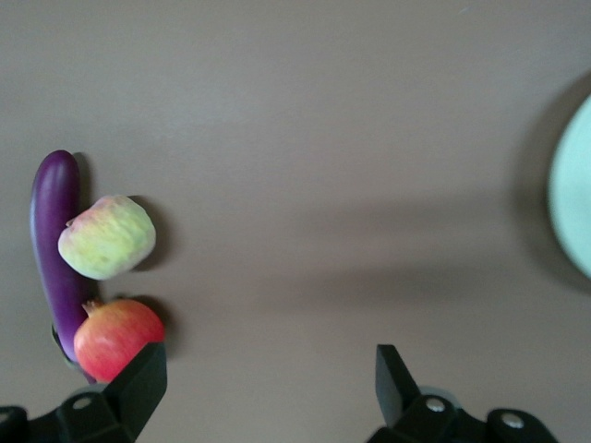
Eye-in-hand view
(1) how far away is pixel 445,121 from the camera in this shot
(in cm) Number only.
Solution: 33.0
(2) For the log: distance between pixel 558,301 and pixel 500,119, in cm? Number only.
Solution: 18.9
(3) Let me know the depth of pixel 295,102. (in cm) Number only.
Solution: 33.7
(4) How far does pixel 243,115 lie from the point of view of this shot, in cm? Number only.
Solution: 34.3
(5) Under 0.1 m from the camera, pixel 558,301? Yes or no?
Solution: No
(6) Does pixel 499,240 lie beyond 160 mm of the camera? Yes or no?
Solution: Yes
